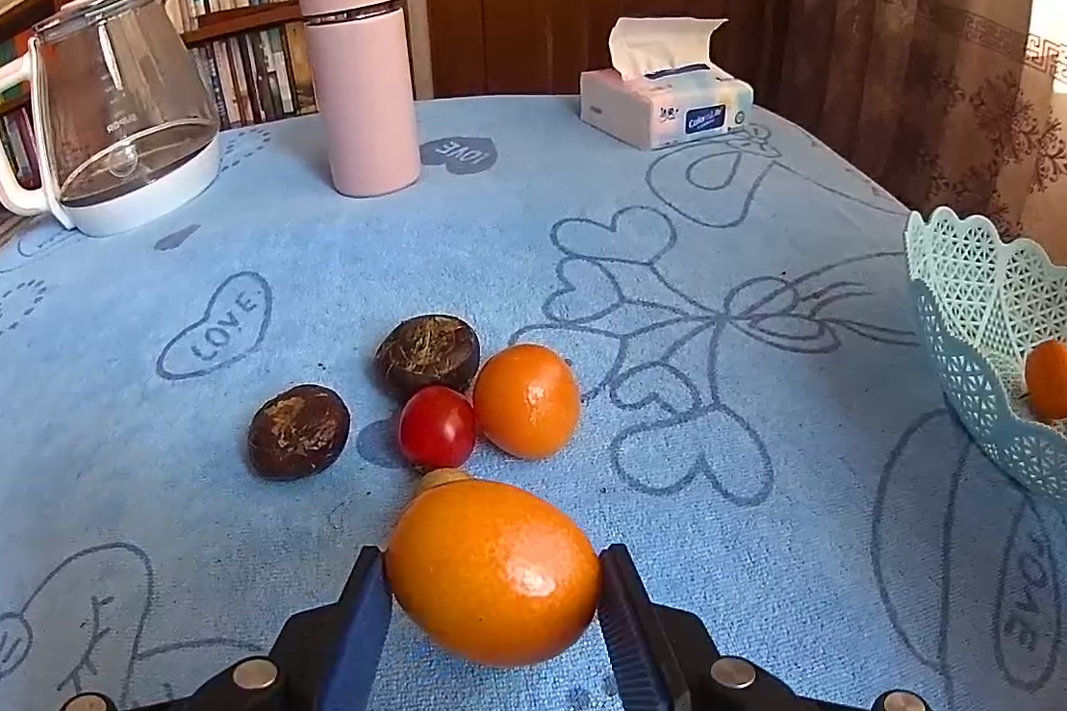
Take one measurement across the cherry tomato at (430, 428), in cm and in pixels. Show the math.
Actual size ≈ 2.9 cm
Edges: (394, 434), (476, 422)
Apparent size = √((476 - 394)² + (434 - 422)²) = 83 px
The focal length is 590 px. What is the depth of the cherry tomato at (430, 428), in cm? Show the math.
Distance = focal length · actual size / apparent size = 590 · 2.9 / 83 = 20.6 cm
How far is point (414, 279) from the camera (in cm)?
29.6
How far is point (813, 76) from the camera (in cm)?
81.8
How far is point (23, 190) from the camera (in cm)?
34.8
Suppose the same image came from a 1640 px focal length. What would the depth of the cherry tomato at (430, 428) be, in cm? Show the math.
Distance = focal length · actual size / apparent size = 1640 · 2.9 / 83 = 57.3 cm
